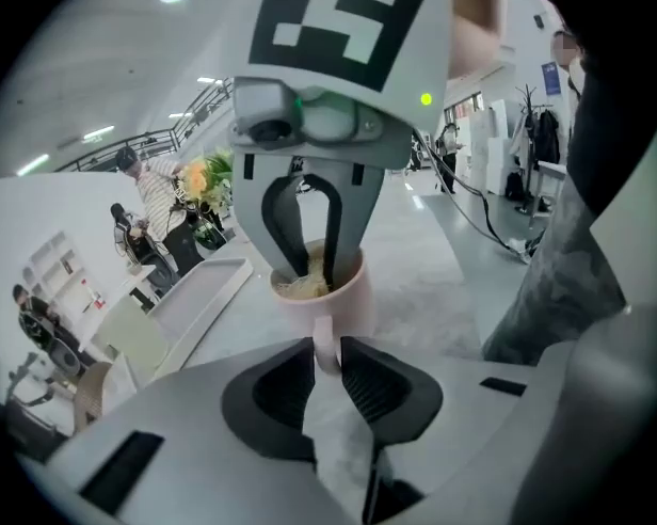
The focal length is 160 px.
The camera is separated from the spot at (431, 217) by 0.338 m.
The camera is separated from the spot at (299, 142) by 0.090 m.
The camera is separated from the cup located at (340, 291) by 0.109 m.
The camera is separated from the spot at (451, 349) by 0.122 m.
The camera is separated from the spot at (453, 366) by 0.109 m.
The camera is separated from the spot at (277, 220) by 0.120 m.
